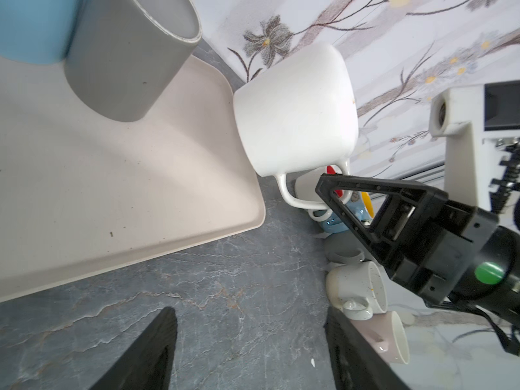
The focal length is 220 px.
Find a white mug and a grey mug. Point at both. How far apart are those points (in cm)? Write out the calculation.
White mug: at (294, 109), depth ≈ 17.3 cm
Grey mug: at (134, 42), depth ≈ 16.6 cm
Offset across the image ≈ 13.2 cm
Depth offset = 17.3 − 16.6 = 0.7 cm
Straight-line distance = √(offset across the image² + depth offset²) = √(13.2² + 0.7²) = 13.2 cm
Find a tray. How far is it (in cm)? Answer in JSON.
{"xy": [69, 194], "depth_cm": 18.0}
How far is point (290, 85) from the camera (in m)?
0.173
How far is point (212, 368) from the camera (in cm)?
22.8
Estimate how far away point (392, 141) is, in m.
0.694
